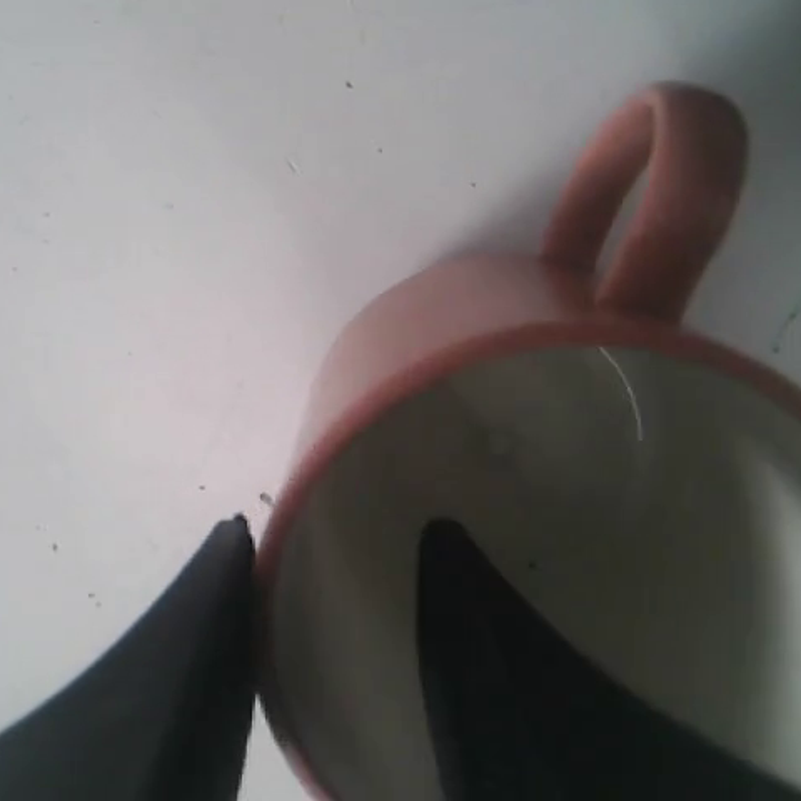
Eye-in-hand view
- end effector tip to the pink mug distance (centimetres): 8.0
